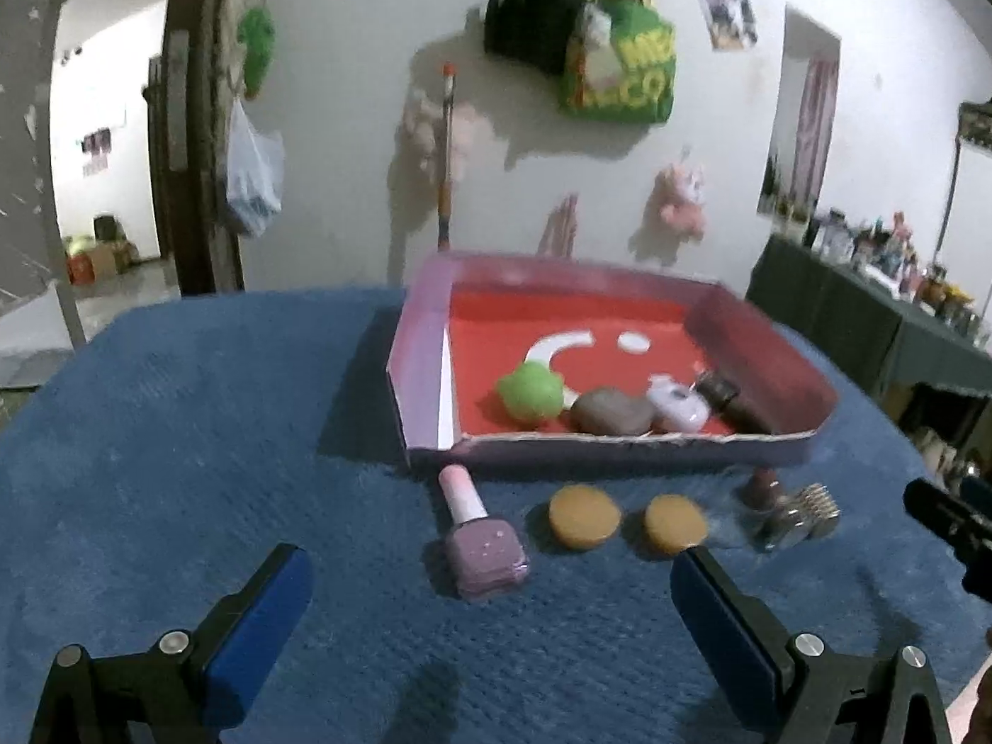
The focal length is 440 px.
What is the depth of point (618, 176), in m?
1.150
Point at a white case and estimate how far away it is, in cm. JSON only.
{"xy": [679, 409], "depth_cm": 28.8}
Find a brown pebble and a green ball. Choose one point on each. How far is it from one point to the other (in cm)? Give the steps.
Brown pebble: at (611, 412), depth ≈ 28.2 cm
Green ball: at (530, 395), depth ≈ 27.7 cm
Offset in the image plane ≈ 5.6 cm
Depth offset = 28.2 - 27.7 = 0.5 cm
Total distance = sqrt(offset in the image plane^2 + depth offset^2) = sqrt(5.6^2 + 0.5^2) = 5.6 cm
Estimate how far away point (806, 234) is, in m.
1.133
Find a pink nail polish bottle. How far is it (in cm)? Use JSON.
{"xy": [482, 536], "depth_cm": 19.9}
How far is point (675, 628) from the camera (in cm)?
18.1
